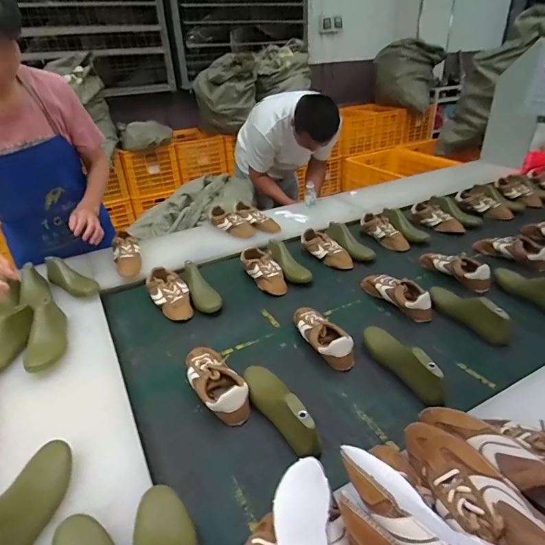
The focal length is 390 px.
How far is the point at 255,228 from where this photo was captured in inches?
54.91

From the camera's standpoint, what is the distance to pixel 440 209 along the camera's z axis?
4.980ft

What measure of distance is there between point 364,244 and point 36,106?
1.07 metres

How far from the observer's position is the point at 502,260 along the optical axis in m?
1.27

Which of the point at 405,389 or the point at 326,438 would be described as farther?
the point at 405,389

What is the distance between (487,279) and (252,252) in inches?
27.30

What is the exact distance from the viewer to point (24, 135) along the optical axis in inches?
41.08

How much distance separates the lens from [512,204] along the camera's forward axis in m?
1.72

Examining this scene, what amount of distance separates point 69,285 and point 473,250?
4.181ft

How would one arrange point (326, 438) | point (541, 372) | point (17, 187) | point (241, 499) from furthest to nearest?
1. point (17, 187)
2. point (541, 372)
3. point (326, 438)
4. point (241, 499)

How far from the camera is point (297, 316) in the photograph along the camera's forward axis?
0.98 m

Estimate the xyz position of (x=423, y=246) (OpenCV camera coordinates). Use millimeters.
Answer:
(526, -92, 1347)

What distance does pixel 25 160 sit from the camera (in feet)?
3.55

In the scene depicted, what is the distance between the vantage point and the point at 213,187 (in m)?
1.92

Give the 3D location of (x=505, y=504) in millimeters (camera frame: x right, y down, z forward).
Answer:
(263, 262, 436)

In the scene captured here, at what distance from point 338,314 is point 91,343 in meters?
0.62

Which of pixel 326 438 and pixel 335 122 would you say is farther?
pixel 335 122

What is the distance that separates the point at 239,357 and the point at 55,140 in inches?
32.04

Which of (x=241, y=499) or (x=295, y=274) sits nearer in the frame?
(x=241, y=499)

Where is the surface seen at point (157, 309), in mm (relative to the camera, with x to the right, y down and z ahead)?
(-319, 104, 1074)

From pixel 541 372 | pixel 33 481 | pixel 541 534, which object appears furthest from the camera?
pixel 541 372

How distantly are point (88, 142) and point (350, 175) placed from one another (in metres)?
1.54

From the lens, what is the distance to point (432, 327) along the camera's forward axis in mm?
982
